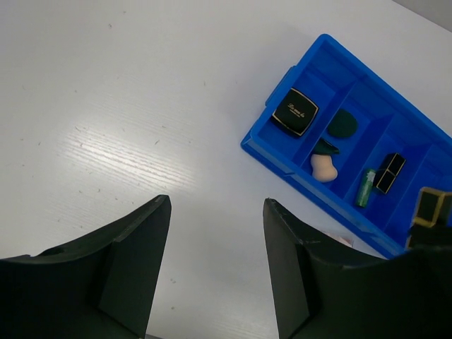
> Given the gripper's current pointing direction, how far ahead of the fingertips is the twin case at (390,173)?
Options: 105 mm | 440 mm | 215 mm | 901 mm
215 mm
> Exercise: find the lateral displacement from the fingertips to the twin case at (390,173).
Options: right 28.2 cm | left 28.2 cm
right 28.2 cm
